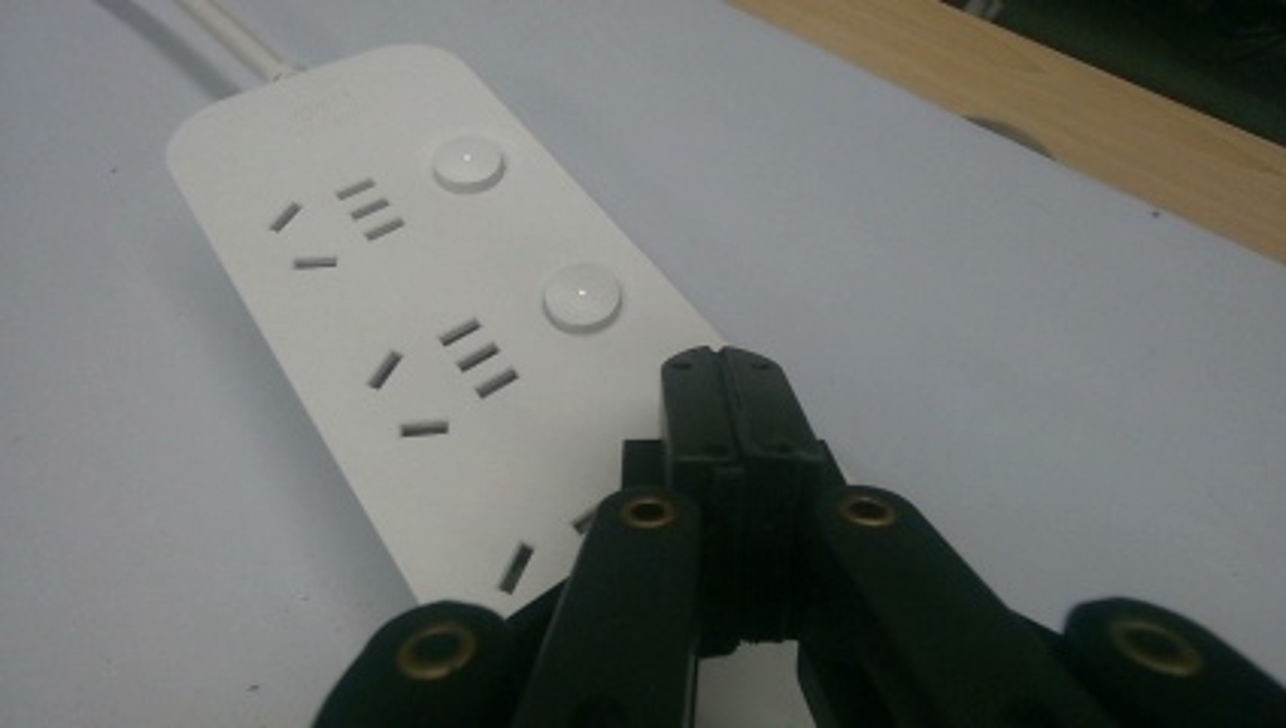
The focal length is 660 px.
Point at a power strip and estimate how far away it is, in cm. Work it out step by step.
Pixel: (474, 326)
Edges: (298, 396), (604, 216)
Span in pixels = √((604 - 298)² + (396 - 216)²) = 355 px
Physical span ≈ 6.5 cm
Distance from the camera = focal length × physical span / span in pixels = 660 × 6.5 / 355 = 12.1 cm
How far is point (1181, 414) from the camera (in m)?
0.160
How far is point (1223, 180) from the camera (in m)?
0.234
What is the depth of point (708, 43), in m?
0.216
